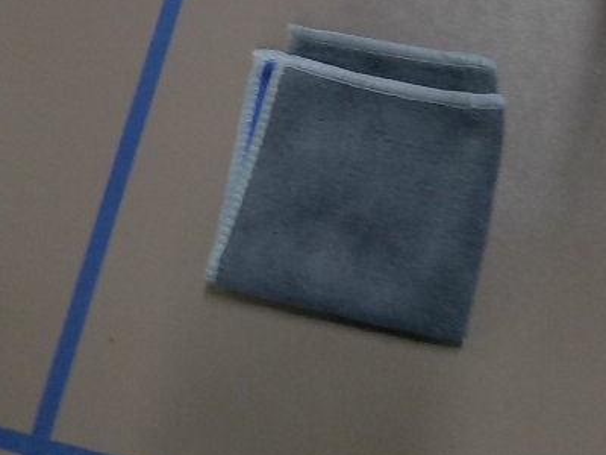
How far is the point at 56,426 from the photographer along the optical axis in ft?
1.118

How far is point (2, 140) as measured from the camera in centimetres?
36.9

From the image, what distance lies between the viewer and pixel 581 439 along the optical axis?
30.6 centimetres

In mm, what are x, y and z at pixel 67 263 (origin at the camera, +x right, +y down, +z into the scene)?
(-115, 18, 353)

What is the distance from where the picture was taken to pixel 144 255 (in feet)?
1.143

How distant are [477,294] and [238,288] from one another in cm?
11.2

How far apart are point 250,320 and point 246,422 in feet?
0.154

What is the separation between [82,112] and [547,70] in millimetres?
234

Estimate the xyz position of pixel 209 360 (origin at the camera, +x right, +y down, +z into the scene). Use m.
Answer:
(-0.044, 0.063, 0.336)

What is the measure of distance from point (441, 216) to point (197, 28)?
0.523ft

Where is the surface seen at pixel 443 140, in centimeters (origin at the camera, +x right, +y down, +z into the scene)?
(6.5, -4.1, 32.3)

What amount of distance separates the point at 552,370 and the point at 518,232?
0.065 metres

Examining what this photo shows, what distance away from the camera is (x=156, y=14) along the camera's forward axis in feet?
1.211

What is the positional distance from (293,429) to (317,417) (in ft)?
0.041

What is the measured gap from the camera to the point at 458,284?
1.025 feet

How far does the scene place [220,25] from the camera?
14.31 inches

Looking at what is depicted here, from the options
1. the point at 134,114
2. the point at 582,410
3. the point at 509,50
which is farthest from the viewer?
the point at 134,114

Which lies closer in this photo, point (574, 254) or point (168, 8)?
point (574, 254)

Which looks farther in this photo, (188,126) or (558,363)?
(188,126)

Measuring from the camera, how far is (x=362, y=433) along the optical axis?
1.050 ft

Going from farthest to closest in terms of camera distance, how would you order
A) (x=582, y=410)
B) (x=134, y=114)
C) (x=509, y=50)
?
(x=134, y=114)
(x=509, y=50)
(x=582, y=410)

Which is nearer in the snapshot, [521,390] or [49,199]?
[521,390]

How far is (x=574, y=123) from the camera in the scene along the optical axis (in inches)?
12.96
